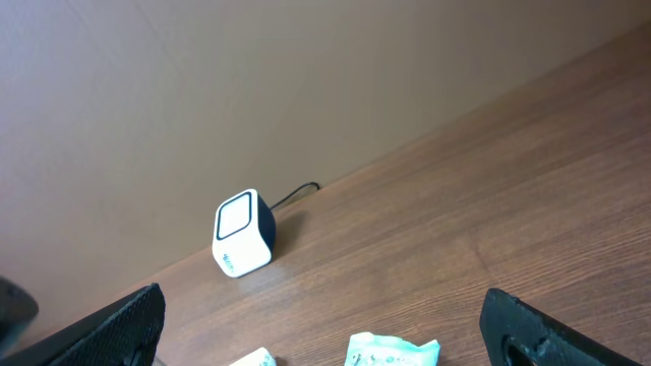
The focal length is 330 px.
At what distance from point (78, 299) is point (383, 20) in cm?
91.7

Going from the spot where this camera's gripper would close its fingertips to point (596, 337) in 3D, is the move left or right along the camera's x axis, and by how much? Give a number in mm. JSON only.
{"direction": "right", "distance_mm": 179}

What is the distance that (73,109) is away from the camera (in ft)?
1.903

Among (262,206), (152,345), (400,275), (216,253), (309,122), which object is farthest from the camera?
(309,122)

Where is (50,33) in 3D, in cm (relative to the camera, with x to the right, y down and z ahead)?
(-43.6, -23.8, 52.4)

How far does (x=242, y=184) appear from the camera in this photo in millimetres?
650

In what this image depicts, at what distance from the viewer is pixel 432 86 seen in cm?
56.1

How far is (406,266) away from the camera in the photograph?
35.4 cm

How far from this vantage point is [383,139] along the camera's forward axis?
605 mm

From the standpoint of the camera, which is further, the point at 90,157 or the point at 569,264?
the point at 90,157

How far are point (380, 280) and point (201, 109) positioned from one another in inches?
16.74

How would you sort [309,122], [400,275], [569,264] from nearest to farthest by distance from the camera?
[569,264]
[400,275]
[309,122]

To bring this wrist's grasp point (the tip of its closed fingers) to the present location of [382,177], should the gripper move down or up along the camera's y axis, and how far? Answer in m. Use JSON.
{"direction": "up", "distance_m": 0.042}

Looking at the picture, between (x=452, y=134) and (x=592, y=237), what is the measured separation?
0.978ft

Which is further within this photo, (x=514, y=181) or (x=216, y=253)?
(x=216, y=253)

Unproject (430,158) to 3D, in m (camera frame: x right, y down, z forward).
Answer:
(0.170, -0.037, 0.519)

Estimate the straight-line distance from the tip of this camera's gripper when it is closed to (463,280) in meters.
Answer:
0.252

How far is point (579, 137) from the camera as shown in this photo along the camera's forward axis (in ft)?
1.231

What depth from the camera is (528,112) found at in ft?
1.564

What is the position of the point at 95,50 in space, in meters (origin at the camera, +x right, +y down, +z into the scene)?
(-0.373, -0.216, 0.536)

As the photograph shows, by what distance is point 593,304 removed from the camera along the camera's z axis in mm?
229

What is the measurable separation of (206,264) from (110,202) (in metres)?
0.243

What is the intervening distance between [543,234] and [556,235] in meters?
0.010

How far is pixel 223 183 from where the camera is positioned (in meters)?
0.648

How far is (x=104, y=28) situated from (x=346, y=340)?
1.904 ft

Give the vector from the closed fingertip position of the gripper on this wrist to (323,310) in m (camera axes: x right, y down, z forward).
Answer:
(0.002, 0.108, 0.271)

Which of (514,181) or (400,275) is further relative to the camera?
(514,181)
